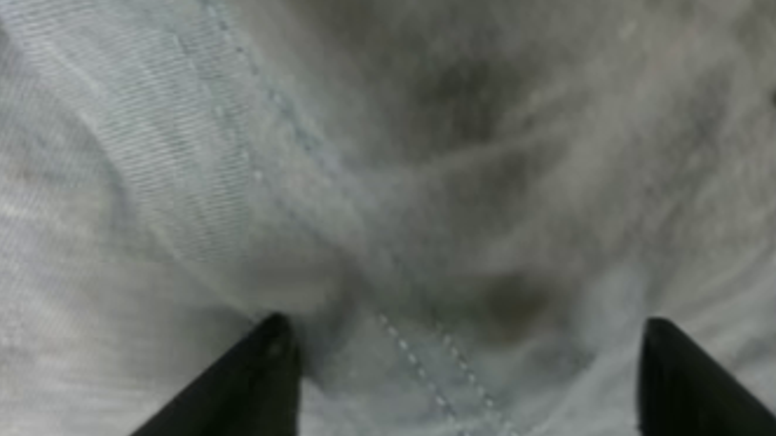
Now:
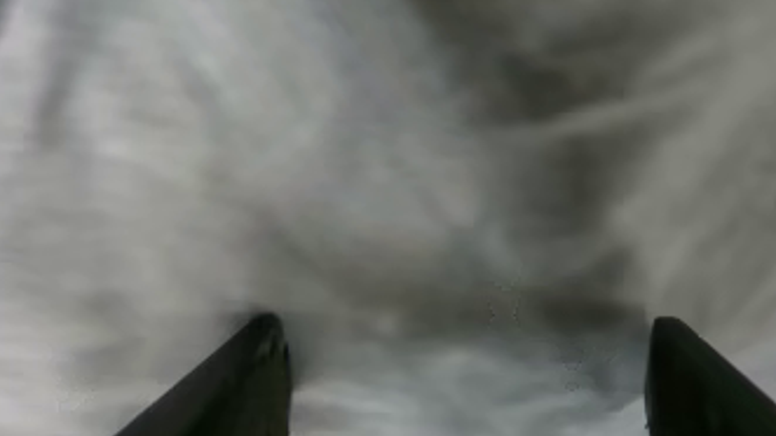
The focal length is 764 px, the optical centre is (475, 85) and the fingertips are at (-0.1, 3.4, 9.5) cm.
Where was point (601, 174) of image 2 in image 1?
[481, 209]
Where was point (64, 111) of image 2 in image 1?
out of view
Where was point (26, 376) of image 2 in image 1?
out of view
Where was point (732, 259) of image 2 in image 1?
[626, 278]
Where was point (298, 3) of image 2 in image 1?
[173, 61]
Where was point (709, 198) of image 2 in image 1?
[596, 223]
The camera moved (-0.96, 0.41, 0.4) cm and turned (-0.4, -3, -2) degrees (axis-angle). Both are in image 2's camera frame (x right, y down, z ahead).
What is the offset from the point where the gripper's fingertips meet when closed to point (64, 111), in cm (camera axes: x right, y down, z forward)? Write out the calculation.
In image 1: out of view, so can't triangulate
Depth by eye ≈ 8.1 cm
Right of the camera = (x − centre x) × depth / focal length = (64 − 475) × 8.1 / 764 = -4.4 cm
Down from the camera = (y − centre y) × depth / focal length = (111 − 85) × 8.1 / 764 = 0.3 cm
Offset = (right, down, depth) − fingertips = (-4.4, 0.3, 8.1) − (-0.1, 3.4, 9.5) = (-4.3, -3.1, -1.4) cm
Would the fingertips close on that exact spot? no
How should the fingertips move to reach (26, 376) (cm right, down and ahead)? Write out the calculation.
In image 1: out of view, so can't triangulate
Depth by eye ≈ 9.4 cm
Right of the camera = (x − centre x) × depth / focal length = (26 − 475) × 9.4 / 764 = -5.5 cm
Down from the camera = (y − centre y) × depth / focal length = (376 − 85) × 9.4 / 764 = 3.6 cm
Offset = (right, down, depth) − fingertips = (-5.5, 3.6, 9.4) − (-0.1, 3.4, 9.5) = (-5.4, 0.2, -0.1) cm
Would the fingertips close on that exact spot? no
